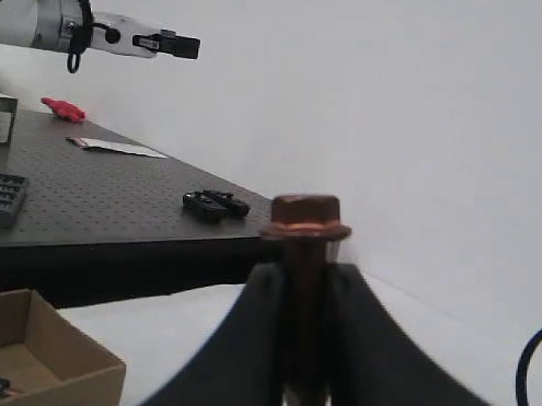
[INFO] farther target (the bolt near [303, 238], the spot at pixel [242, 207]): the spot at pixel [242, 207]
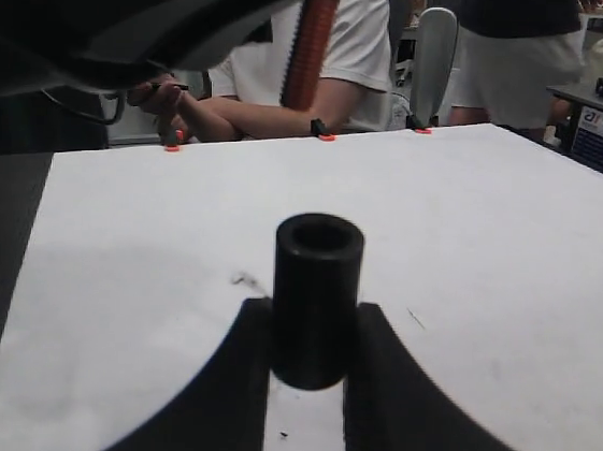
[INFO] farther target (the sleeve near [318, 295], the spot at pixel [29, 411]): the spot at pixel [29, 411]
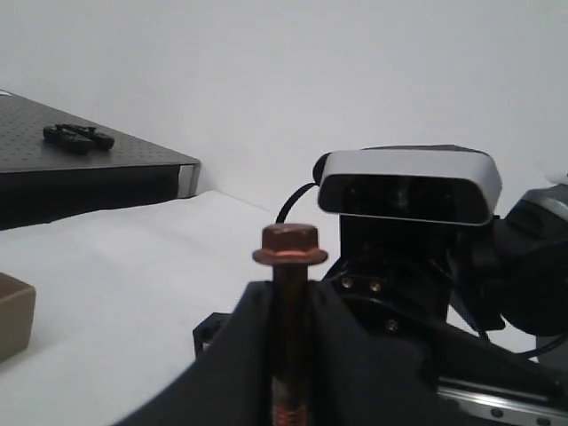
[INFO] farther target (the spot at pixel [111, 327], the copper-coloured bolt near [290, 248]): the spot at pixel [111, 327]
